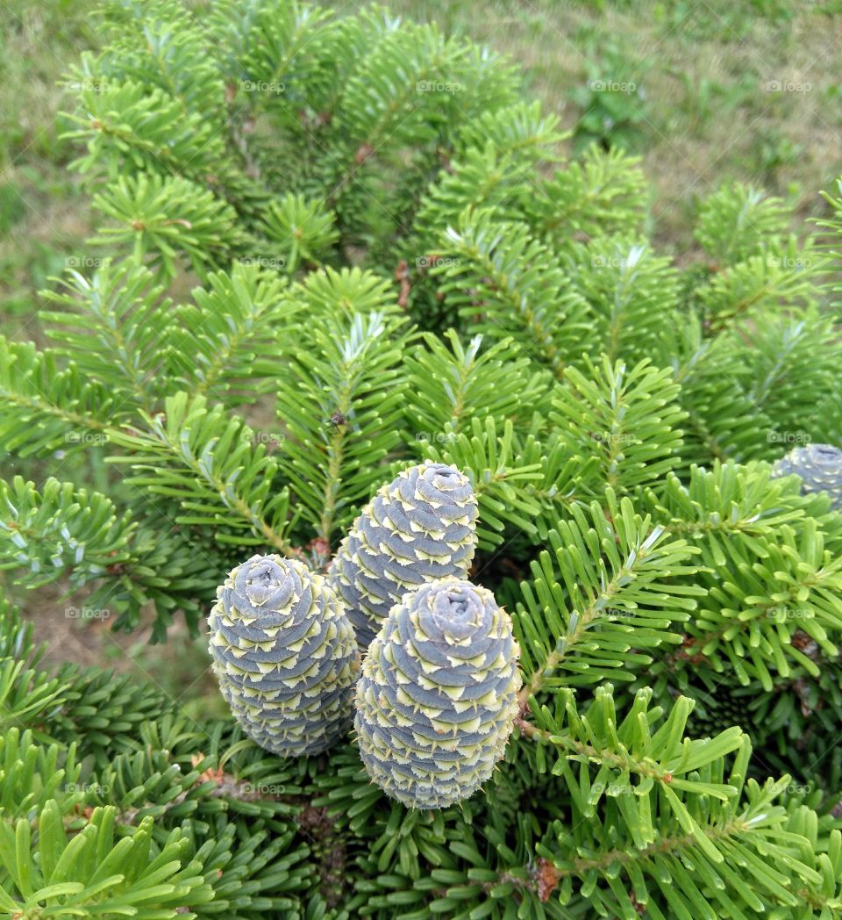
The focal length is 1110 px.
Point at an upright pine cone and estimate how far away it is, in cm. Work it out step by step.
Location: (438, 693)
Edges: (415, 806), (462, 581)
Span in pixels = sqrt((462 - 415)^2 + (806 - 581)^2) = 230 px
Actual span: about 5.2 cm
Distance = focal length * actual span / span in pixels = 1110 * 5.2 / 230 = 25.1 cm
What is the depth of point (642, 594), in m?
0.278
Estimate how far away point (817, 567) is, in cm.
28.2
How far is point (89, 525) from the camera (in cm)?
31.6
